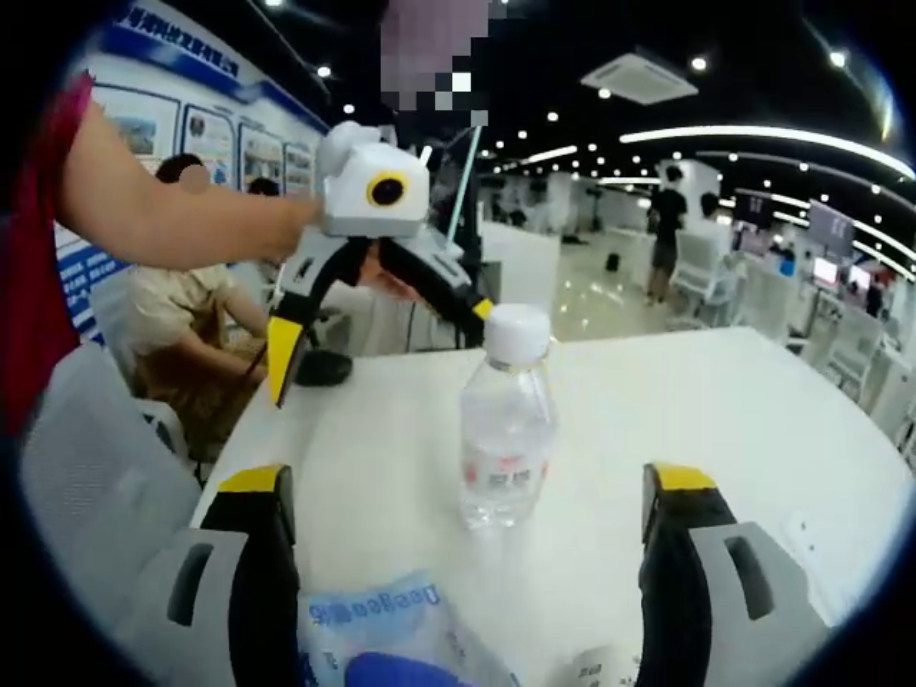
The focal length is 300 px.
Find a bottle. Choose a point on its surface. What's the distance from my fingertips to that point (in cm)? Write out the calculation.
Where the fingertips would meet: at (489, 461), depth ≈ 12.8 cm
Bottle: at (505, 431), depth ≈ 15.4 cm
Ahead = object depth - fingertip depth = 15.4 - 12.8 = 2.6 cm
Right of the fingertips ≈ 1.1 cm
Down from the fingertips ≈ -0.6 cm
Distance = √(ahead² + right² + down²) = √(2.6² + 1.1² + (-0.6)²) = 2.9 cm
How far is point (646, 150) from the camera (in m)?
3.707
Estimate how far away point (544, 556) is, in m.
0.183
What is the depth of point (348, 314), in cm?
156.1
